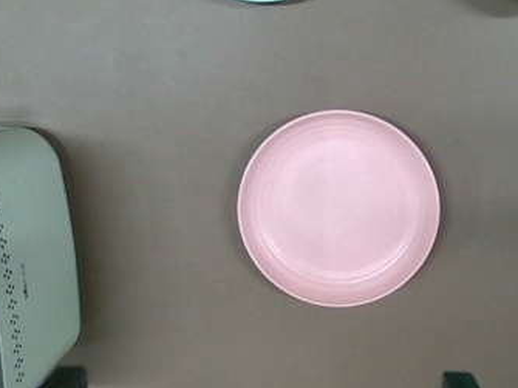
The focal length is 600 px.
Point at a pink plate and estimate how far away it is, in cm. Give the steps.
Pixel: (337, 206)
Opposite edges: (238, 208), (438, 208)
Size in the image = 438 - 238 = 200 px
Actual size ≈ 19.9 cm
Depth = focal length × actual size / size in the image = 600 × 19.9 / 200 = 59.7 cm
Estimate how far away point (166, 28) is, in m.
0.590
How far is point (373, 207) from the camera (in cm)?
60.9
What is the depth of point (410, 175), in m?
0.598
